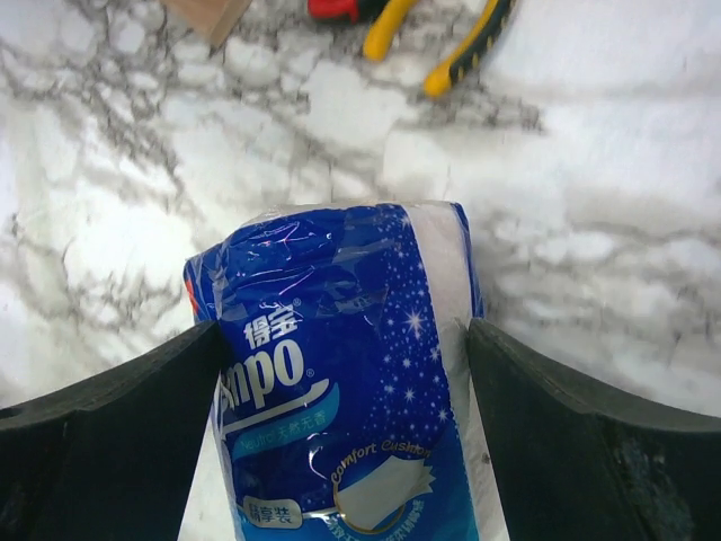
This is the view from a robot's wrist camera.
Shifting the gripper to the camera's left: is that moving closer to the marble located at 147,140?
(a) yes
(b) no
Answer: a
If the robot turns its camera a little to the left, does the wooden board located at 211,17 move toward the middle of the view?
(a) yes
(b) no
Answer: a
